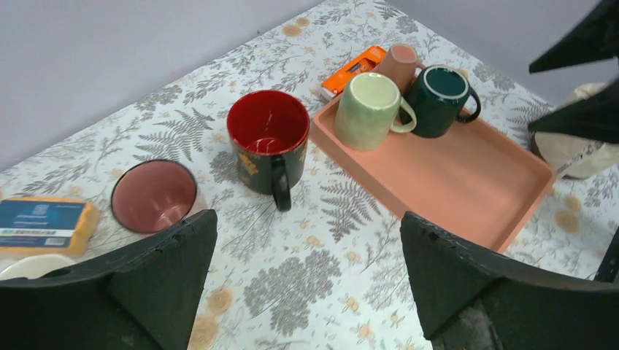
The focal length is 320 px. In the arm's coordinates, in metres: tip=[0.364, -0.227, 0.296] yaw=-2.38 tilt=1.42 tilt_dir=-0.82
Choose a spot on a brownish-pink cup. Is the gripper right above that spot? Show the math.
Brownish-pink cup: at (153, 195)
Going straight down, the gripper lands at: (290, 310)
Error right in the picture ≈ -0.165 m
Error up in the picture ≈ 0.110 m
Picture right, in the arm's axes = (cos(yaw), sin(yaw)) = (cos(-2.38), sin(-2.38)) = (-0.724, -0.690)
Picture up, in the arm's axes = (-sin(yaw), cos(yaw)) = (0.690, -0.724)
Move = error right × picture right + error up × picture up = -0.165 × (-0.724, -0.690) + 0.110 × (0.690, -0.724) = (0.195, 0.034) m
Target = tip + move = (0.364, -0.227) + (0.195, 0.034) = (0.559, -0.193) m
Distance to move = √(0.195² + 0.034²) = 0.198 m
Lined up (within 0.02 m)? 0.198 ≥ 0.02, so no
